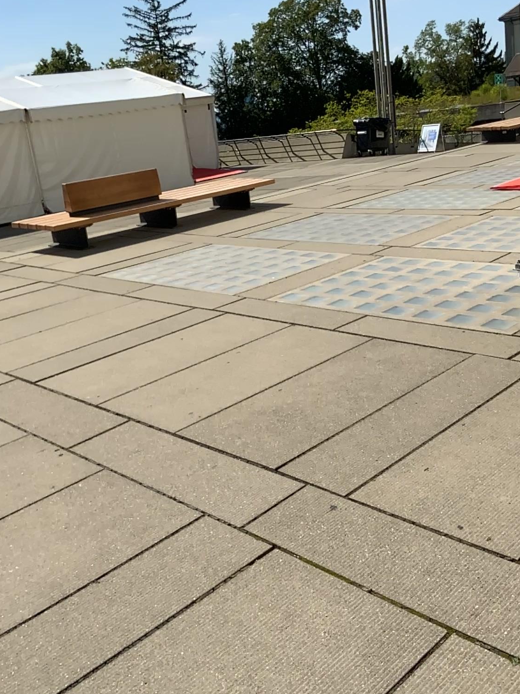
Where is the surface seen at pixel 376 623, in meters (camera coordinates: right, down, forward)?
(0.35, 0.84, 2.27)

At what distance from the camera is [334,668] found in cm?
211

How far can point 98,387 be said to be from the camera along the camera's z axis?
464 centimetres

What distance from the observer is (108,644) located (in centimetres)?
234

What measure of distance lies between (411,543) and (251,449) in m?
1.06

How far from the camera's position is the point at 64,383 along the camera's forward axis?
4.79 m

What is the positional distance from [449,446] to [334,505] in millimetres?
671

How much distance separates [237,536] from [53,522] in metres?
0.82

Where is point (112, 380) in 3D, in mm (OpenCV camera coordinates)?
(-933, 211, 4734)

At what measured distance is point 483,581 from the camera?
2378 mm

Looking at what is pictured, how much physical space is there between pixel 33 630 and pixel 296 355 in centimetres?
262

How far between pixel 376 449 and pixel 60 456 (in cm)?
157

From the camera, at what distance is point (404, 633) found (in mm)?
2204

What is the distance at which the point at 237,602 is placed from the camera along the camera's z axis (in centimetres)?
246

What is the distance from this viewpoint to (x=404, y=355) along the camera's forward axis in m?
4.46

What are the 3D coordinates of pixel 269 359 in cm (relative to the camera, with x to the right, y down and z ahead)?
(6, 8, 472)

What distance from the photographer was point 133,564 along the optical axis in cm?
274
